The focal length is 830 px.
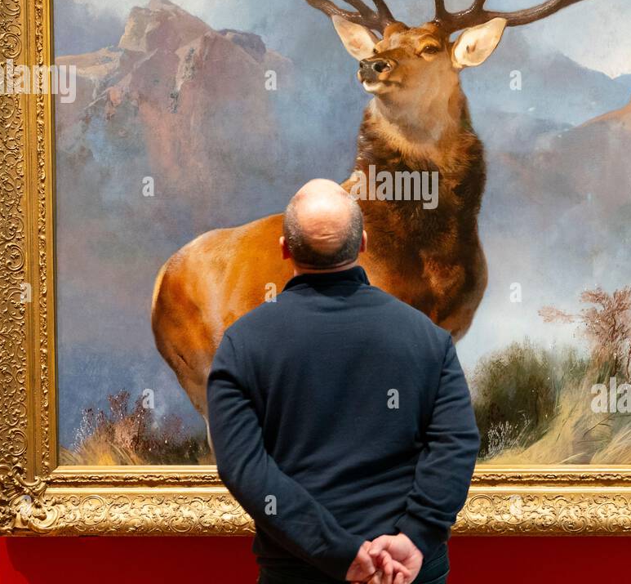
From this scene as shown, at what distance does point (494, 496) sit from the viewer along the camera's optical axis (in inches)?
92.6

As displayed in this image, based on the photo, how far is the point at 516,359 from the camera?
7.62 ft

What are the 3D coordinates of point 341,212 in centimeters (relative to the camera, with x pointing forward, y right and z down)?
(169, 5, -16)

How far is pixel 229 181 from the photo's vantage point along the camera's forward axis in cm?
236

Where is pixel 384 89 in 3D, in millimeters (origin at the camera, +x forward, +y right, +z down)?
(2286, 194, -569)

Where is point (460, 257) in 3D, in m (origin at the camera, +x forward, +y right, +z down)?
(2.31, 0.41, -0.10)

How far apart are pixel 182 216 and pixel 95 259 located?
0.90 ft

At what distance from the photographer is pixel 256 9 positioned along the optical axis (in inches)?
90.5

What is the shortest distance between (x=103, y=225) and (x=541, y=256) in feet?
4.08

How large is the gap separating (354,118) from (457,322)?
65 cm

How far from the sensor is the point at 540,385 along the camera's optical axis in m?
2.32

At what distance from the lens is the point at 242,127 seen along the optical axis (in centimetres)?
234

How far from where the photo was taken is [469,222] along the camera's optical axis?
229 cm

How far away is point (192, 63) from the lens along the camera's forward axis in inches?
91.6

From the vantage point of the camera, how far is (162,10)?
2321mm

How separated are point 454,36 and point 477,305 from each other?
758 millimetres

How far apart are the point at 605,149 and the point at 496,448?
35.3 inches

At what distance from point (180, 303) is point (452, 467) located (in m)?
1.03
